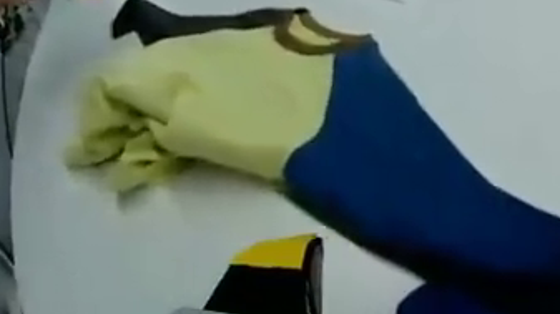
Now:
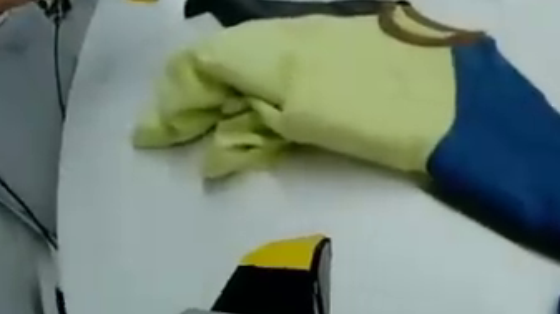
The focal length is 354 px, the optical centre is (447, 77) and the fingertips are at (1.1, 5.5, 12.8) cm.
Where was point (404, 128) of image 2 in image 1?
[272, 138]
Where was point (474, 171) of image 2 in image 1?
[329, 178]
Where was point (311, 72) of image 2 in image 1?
[205, 88]
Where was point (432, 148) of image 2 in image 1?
[289, 156]
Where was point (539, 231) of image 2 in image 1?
[385, 236]
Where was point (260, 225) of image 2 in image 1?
[164, 237]
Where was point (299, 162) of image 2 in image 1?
[190, 174]
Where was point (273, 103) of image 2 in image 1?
[162, 121]
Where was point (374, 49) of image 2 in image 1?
[265, 60]
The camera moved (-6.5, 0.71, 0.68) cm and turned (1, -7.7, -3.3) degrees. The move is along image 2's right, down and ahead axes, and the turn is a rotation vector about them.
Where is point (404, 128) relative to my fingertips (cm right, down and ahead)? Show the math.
In image 1: (272, 138)
Lens distortion: too large to triangulate
Depth by eye ≈ 21.4 cm
Right of the camera = (x − centre x) × depth ÷ focal length = (404 − 447) × 21.4 ÷ 354 = -2.6 cm
Down from the camera = (y − centre y) × depth ÷ focal length = (128 − 77) × 21.4 ÷ 354 = 3.1 cm
Offset = (right, down, depth) − fingertips = (-2.6, 3.1, 21.4) − (1.1, 5.5, 12.8) = (-3.7, -2.4, 8.6) cm
Would closing now pinch that exact spot? no
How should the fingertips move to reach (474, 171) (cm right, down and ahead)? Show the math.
In image 1: (329, 178)
Lens distortion: too large to triangulate
Depth by eye ≈ 19.5 cm
Right of the camera = (x − centre x) × depth ÷ focal length = (474 − 447) × 19.5 ÷ 354 = 1.5 cm
Down from the camera = (y − centre y) × depth ÷ focal length = (171 − 77) × 19.5 ÷ 354 = 5.2 cm
Offset = (right, down, depth) − fingertips = (1.5, 5.2, 19.5) − (1.1, 5.5, 12.8) = (0.4, -0.3, 6.7) cm
Would closing now pinch that exact spot? no
